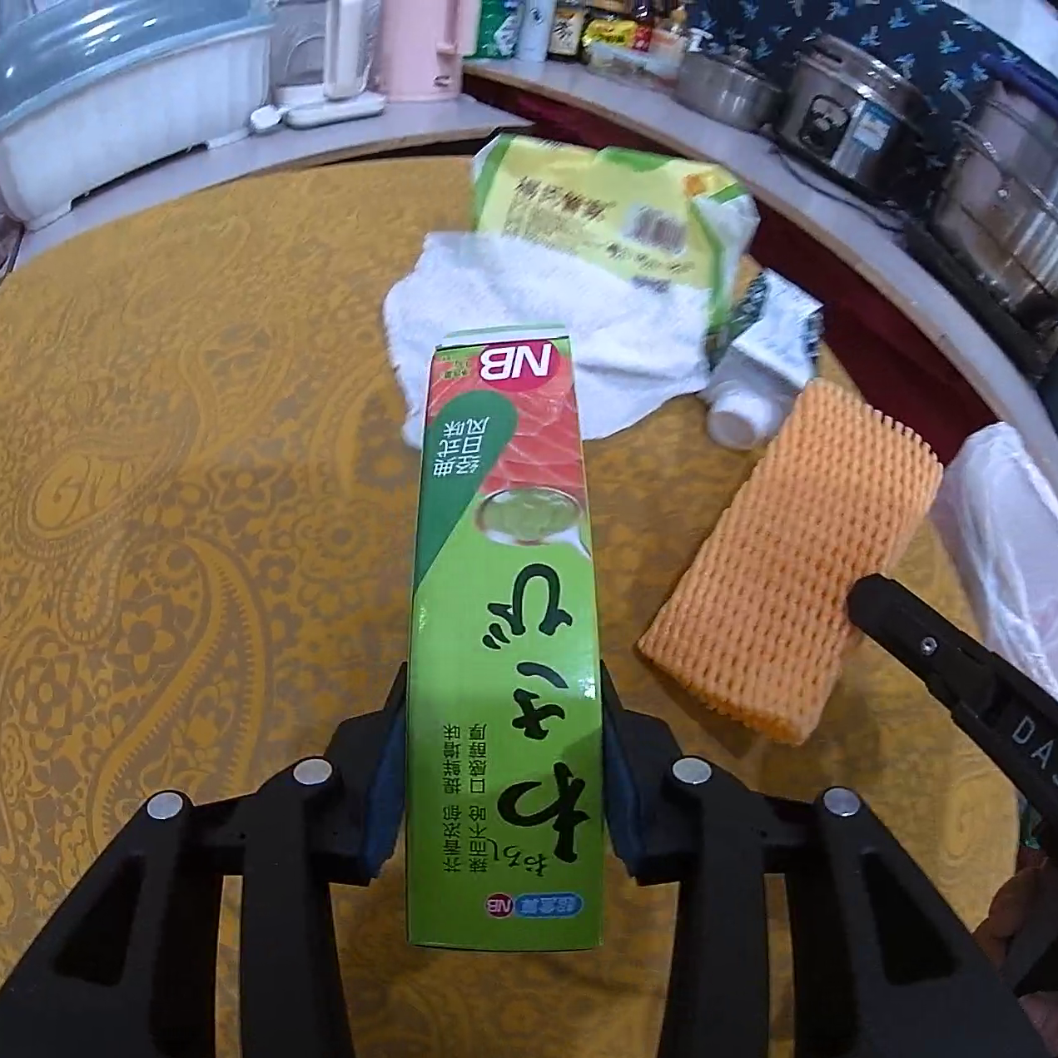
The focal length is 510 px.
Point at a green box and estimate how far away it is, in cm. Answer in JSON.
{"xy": [505, 843], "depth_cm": 8.6}
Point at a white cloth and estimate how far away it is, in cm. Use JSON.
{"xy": [639, 355], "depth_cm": 22.3}
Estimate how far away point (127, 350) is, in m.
0.223
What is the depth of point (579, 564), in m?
0.108
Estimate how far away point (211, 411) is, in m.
0.208
